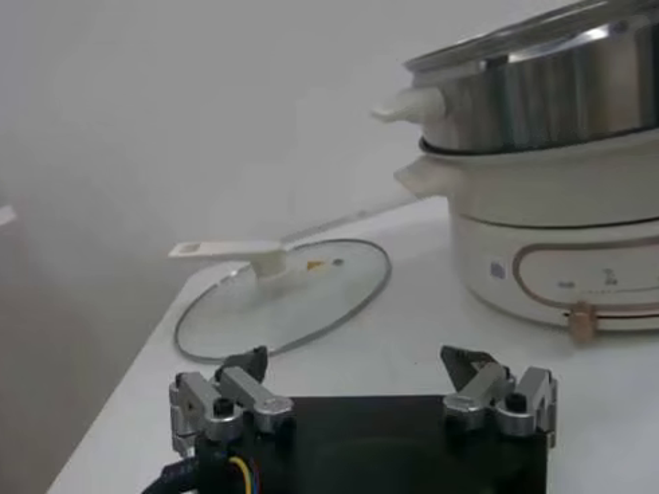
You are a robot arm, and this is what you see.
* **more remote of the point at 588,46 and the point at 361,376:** the point at 361,376
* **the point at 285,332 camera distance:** 476 millimeters
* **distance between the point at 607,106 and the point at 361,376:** 262 millimeters
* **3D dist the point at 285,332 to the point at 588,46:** 362 millimeters
